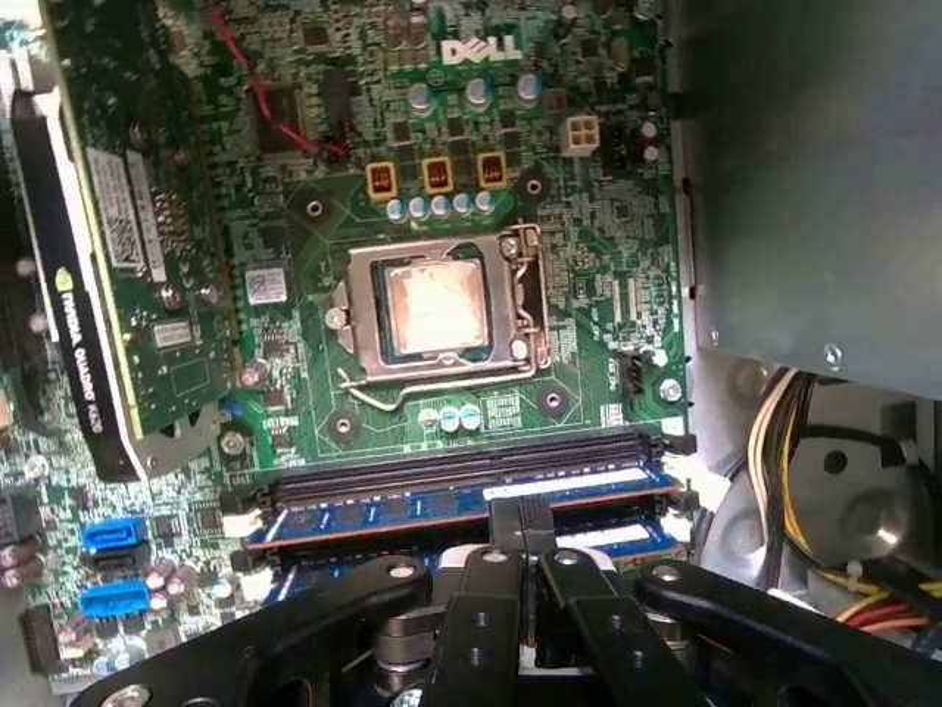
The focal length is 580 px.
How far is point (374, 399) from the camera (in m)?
0.202
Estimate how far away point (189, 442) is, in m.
0.161
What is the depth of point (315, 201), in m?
0.195
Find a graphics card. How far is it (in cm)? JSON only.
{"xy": [89, 264], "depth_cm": 12.6}
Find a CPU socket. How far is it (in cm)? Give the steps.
Position in the image: (442, 310)
Opposite edges: (337, 334), (545, 303)
Size in the image = √((545 - 337)² + (334 - 303)²) = 210 px
Real size ≈ 7.3 cm
Distance from the camera = focal length × real size / size in the image = 580 × 7.3 / 210 = 20.2 cm
